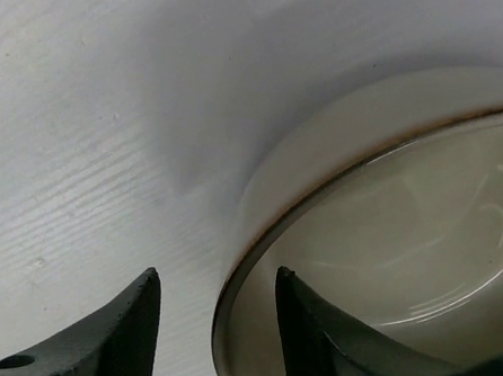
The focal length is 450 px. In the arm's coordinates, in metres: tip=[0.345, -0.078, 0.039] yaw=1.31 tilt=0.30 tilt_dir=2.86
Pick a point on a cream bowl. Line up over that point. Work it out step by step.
Cream bowl: at (418, 202)
Spot straight below the gripper: (219, 268)
Offset right in the picture ≈ 0.073 m
Offset up in the picture ≈ 0.012 m
Picture right, in the arm's axes = (cos(yaw), sin(yaw)) = (cos(1.31), sin(1.31)) = (0.258, 0.966)
Picture up, in the arm's axes = (-sin(yaw), cos(yaw)) = (-0.966, 0.258)
Move = offset right · picture right + offset up · picture up = 0.073 · (0.258, 0.966) + 0.012 · (-0.966, 0.258) = (0.007, 0.074) m
Target = tip + move = (0.345, -0.078) + (0.007, 0.074) = (0.352, -0.004) m
Length of the move = √(0.007² + 0.074²) = 0.074 m
Already lined up (within 0.02 m)? 0.074 ≥ 0.02, so no
